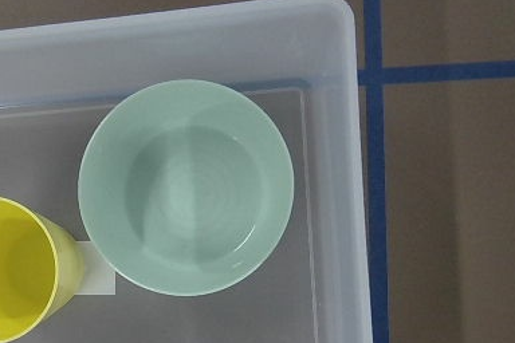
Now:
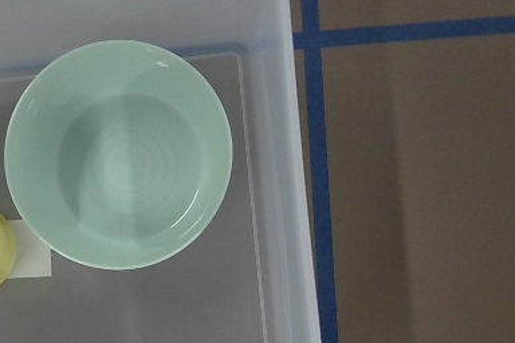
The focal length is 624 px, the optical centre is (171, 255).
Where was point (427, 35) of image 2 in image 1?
[489, 74]
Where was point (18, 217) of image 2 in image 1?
[86, 239]
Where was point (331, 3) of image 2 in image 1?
[395, 41]
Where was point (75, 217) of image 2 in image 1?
[140, 241]
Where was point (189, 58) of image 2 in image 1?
[254, 93]
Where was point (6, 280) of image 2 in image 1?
[73, 297]
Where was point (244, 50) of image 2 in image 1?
[308, 85]
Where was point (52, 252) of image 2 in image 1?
[117, 274]
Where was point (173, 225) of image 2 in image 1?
[233, 252]
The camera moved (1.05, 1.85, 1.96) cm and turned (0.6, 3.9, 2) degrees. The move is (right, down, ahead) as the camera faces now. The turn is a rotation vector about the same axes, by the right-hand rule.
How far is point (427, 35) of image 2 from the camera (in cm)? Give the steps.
Same point in image 1: (489, 74)
Lens distortion: small
Corrected for the turn = (489, 74) rotated by (-0.6, -3.9, -2) degrees = (430, 77)
Disparity in y = 77 − 35 = 42 px
Pixels from centre = 77 − 255 = -178 px
Depth = (focal length × move down − pixels from centre × move ahead) / disparity = (624 × 1.85 − (-178) × 1.96) / 42 = (1154.4 − (-348.88)) / 42 = 1503.28 / 42 = 35.8 cm
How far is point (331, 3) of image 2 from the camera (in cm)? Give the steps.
Same point in image 1: (395, 41)
Lens distortion: small
Corrected for the turn = (395, 41) rotated by (-0.6, -3.9, -2) degrees = (340, 46)
Disparity in y = 46 − 3 = 43 px
Pixels from centre = 46 − 255 = -209 px
Depth = (focal length × move down − pixels from centre × move ahead) / disparity = (624 × 1.85 − (-209) × 1.96) / 43 = (1154.4 − (-409.64)) / 43 = 1564.04 / 43 = 36.4 cm
